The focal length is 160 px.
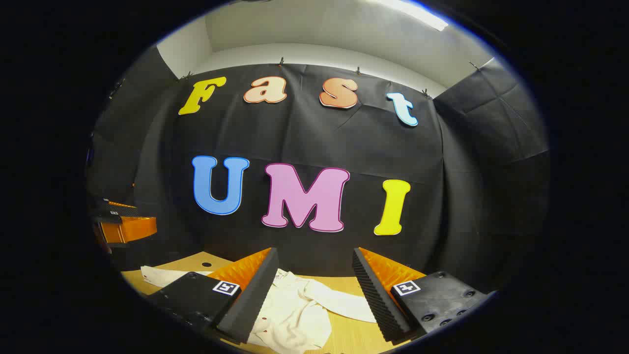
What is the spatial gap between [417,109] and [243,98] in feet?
3.425

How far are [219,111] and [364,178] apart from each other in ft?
2.613

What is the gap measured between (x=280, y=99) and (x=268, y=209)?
2.001 ft

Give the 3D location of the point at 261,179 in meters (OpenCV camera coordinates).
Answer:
(-0.236, -0.007, 0.652)

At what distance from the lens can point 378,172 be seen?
695mm

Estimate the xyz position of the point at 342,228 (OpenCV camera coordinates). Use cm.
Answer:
(12.2, 24.1, 67.2)

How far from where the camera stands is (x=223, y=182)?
2.052ft

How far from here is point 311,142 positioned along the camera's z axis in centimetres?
67.7

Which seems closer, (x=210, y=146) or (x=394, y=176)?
(x=210, y=146)

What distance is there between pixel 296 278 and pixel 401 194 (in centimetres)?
69.5

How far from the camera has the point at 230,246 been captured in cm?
66.1

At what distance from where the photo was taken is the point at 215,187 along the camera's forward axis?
619mm

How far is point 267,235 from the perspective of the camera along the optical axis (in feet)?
2.168

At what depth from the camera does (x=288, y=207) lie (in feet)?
2.137

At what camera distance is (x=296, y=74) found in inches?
28.20

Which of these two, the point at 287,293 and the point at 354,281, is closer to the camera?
the point at 287,293

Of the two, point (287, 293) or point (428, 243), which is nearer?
point (287, 293)
